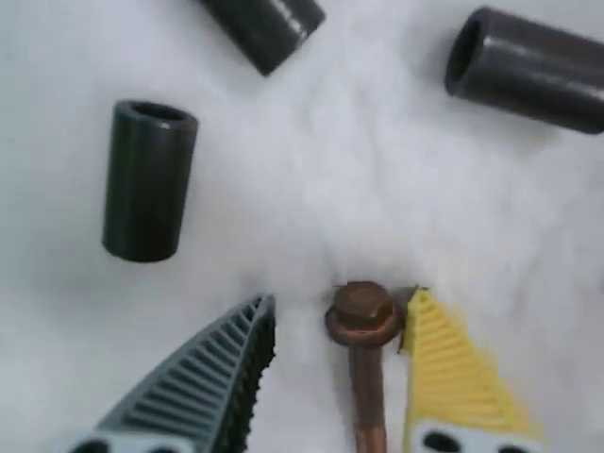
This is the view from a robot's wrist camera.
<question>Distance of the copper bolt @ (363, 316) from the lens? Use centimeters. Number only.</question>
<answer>10.7</answer>
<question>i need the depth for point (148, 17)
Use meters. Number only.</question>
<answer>0.102</answer>
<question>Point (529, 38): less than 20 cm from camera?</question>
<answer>yes</answer>
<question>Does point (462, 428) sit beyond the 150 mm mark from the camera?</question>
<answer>no</answer>
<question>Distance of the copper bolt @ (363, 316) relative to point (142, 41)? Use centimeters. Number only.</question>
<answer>8.6</answer>
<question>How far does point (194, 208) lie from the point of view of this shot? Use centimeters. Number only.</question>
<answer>11.7</answer>
